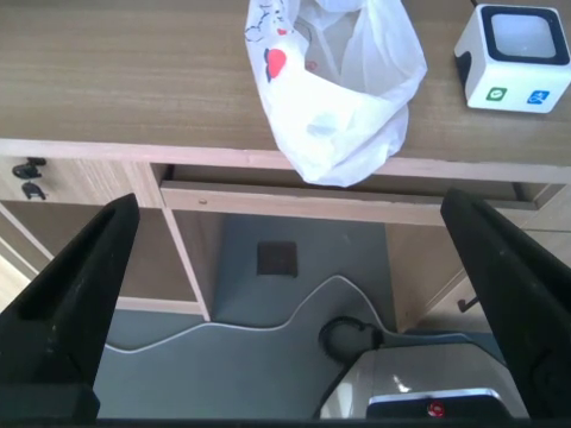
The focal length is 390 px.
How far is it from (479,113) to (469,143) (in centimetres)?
5.5

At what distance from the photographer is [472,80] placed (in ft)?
1.54

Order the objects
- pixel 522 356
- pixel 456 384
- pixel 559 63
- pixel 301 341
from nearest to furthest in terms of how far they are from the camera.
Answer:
pixel 522 356, pixel 559 63, pixel 456 384, pixel 301 341

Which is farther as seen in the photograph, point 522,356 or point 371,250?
point 371,250

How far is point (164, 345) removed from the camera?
3.196 ft

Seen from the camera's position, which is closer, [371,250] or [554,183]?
[554,183]

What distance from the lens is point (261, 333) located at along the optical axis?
3.301 ft

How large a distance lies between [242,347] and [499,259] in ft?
3.13

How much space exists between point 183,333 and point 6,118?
0.71 meters

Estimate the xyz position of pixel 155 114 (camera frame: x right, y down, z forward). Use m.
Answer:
(-0.152, -0.114, 0.443)

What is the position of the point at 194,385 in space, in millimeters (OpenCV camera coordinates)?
(-223, 421, 926)

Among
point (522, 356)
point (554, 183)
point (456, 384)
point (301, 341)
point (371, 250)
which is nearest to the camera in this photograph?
point (522, 356)

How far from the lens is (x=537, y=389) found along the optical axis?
9.0 centimetres

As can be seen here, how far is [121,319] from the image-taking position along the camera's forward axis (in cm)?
101.3

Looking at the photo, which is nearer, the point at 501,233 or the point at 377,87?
the point at 501,233

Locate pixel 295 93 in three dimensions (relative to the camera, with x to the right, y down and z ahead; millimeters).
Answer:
(7, -101, 333)

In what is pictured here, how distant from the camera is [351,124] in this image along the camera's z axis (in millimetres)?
356

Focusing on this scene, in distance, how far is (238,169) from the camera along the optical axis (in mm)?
519

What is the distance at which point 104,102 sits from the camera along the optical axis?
1.474ft

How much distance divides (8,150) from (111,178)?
11.7 centimetres

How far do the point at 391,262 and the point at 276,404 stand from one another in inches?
19.00

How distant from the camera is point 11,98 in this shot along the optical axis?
44.5 centimetres

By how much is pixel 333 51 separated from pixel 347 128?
221 millimetres
